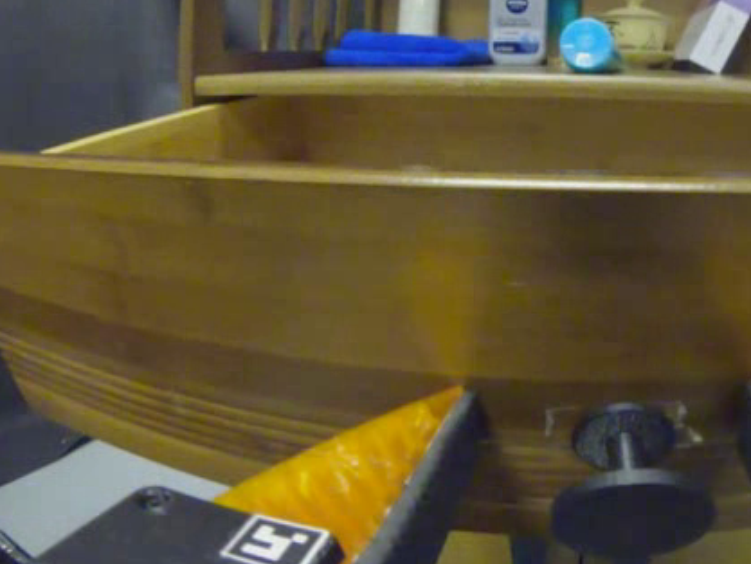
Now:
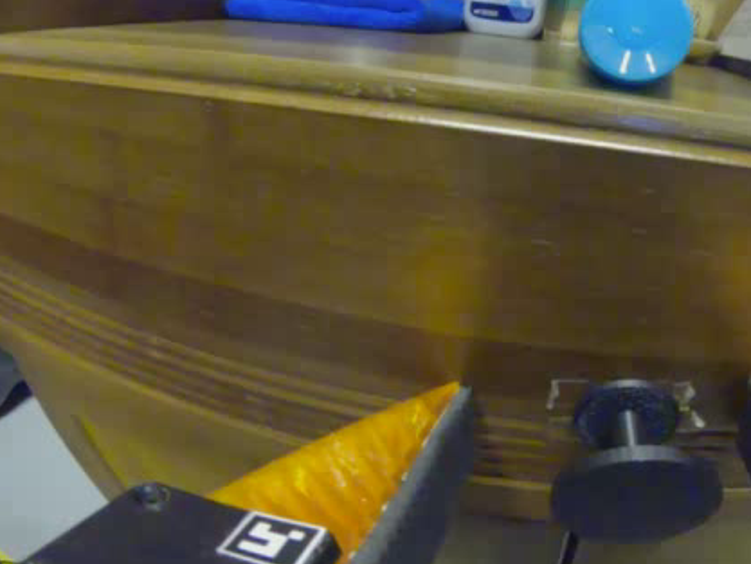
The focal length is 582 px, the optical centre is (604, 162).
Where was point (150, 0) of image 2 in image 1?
[275, 56]
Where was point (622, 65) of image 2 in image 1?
[585, 62]
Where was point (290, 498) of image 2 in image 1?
on the gripper
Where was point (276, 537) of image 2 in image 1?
on the gripper
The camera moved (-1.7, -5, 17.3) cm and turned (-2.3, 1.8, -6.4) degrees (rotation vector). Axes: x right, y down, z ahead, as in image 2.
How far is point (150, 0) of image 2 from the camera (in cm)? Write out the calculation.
Same point in image 1: (275, 56)
Lens distortion: too large to triangulate
Depth: about 22.8 cm
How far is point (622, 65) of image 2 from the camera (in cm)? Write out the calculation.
Same point in image 1: (585, 62)
Lens distortion: too large to triangulate
Depth: about 14.1 cm
